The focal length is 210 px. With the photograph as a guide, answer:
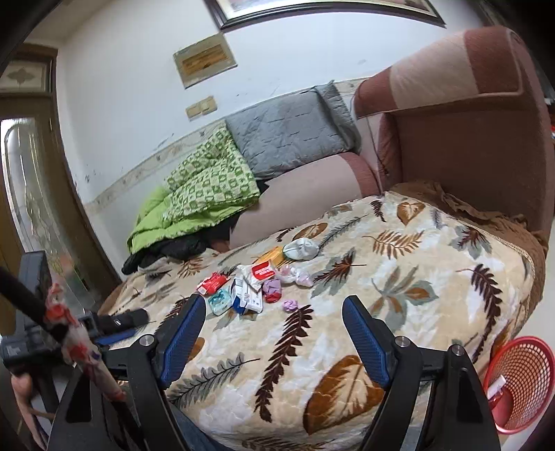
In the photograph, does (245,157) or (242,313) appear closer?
(242,313)

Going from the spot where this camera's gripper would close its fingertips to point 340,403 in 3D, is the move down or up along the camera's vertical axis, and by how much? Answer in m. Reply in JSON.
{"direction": "down", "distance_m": 0.191}

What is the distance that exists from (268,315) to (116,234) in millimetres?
1339

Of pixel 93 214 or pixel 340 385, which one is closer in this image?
pixel 340 385

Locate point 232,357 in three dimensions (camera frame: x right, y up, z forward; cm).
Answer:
(-7.6, -21.7, 34.9)

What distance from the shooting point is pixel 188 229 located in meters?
0.861

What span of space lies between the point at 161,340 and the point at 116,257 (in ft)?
5.171

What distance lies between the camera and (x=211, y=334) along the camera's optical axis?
1.411ft

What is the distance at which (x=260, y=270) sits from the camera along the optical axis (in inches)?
20.48

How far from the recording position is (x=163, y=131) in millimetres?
995

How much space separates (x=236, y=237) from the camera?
90.5 centimetres

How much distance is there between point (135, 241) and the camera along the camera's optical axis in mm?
851

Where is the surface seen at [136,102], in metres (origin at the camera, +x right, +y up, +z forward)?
(-0.836, 0.843, 0.894)

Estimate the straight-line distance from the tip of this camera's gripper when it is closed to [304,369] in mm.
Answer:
230

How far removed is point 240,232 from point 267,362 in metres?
0.639

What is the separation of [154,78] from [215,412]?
1517 mm

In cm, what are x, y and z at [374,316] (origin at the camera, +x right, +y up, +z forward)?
(17.3, -13.0, 32.0)

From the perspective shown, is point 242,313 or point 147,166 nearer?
point 242,313

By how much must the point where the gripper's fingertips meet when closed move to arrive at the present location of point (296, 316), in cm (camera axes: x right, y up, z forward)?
(4.4, -11.4, 27.2)

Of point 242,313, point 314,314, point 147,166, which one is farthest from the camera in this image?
point 147,166

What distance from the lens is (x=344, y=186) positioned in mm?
856

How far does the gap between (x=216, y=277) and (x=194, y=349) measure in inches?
10.99

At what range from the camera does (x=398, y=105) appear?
23.74 inches

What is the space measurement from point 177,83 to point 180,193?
2.240 feet

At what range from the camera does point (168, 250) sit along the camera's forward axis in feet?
2.777

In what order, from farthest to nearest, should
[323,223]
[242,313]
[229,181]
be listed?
[229,181], [323,223], [242,313]

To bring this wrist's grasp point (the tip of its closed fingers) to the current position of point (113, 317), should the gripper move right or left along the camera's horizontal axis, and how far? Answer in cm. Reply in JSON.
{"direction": "left", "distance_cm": 14.9}
